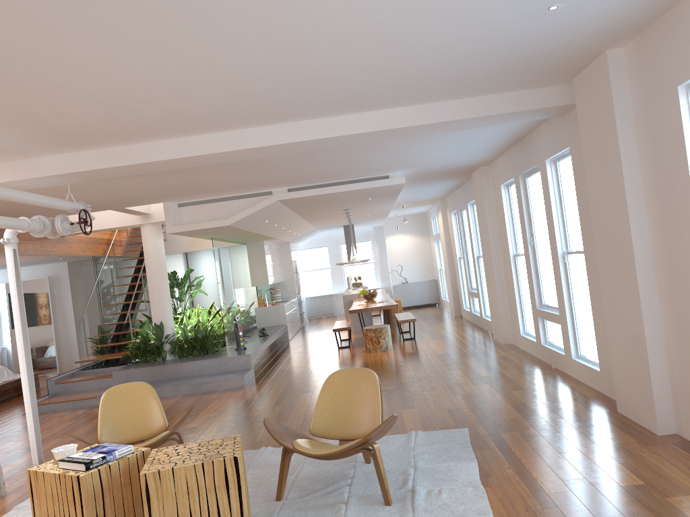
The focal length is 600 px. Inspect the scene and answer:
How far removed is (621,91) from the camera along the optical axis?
169 inches

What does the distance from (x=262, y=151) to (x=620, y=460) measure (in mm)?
3746

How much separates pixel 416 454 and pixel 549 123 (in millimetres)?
3591

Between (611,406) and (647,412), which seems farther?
(611,406)

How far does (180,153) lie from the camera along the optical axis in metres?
5.24

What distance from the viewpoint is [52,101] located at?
12.6 ft

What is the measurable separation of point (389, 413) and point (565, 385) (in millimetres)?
1827

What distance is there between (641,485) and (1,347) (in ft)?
42.6

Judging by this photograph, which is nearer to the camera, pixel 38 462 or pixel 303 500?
pixel 303 500

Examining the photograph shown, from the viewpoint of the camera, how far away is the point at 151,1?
8.83 ft

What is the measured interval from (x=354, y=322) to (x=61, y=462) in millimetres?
9990

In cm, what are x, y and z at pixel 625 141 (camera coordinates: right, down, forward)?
(202, -85, 430)

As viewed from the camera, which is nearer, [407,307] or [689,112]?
[689,112]

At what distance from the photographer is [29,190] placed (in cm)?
622

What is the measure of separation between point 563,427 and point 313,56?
3404 millimetres

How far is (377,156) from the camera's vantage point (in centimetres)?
694

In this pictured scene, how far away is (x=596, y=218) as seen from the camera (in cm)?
489

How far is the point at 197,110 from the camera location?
4.48 m

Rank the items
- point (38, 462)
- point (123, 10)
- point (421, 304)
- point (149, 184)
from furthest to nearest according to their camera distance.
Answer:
1. point (421, 304)
2. point (149, 184)
3. point (38, 462)
4. point (123, 10)

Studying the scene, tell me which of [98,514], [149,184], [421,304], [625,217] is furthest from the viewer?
[421,304]

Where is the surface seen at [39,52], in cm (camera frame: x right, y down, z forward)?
(-158, -106, 308)

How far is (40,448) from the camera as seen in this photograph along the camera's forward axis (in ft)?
18.4

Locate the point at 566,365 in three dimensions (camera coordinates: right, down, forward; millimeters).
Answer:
(2429, 1179, 6556)
